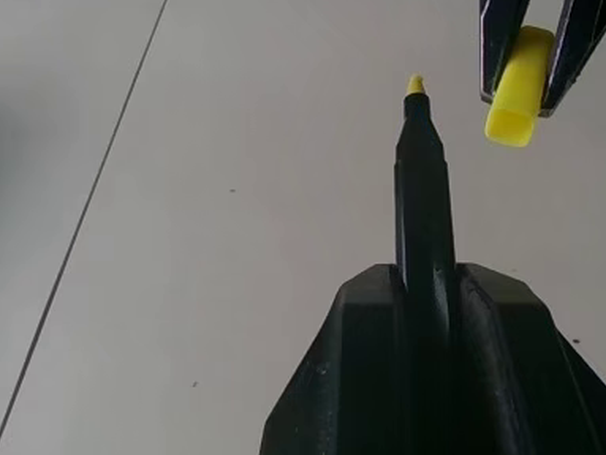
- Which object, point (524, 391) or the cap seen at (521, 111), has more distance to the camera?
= cap seen at (521, 111)
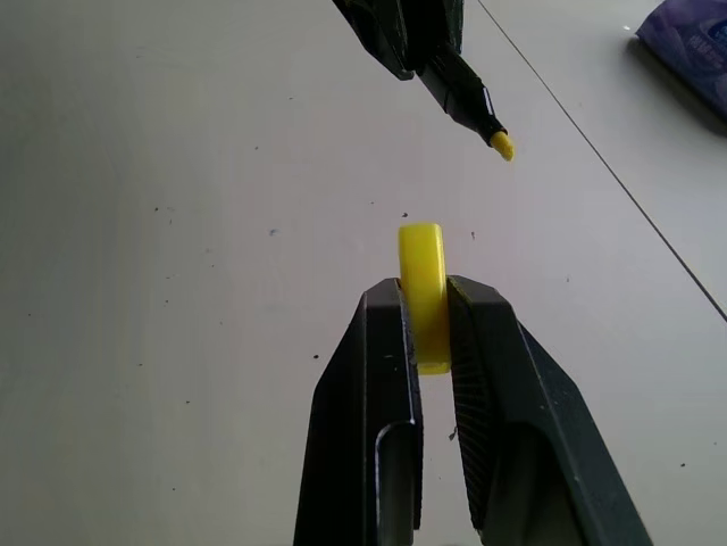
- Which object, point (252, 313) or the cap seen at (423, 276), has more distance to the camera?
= point (252, 313)
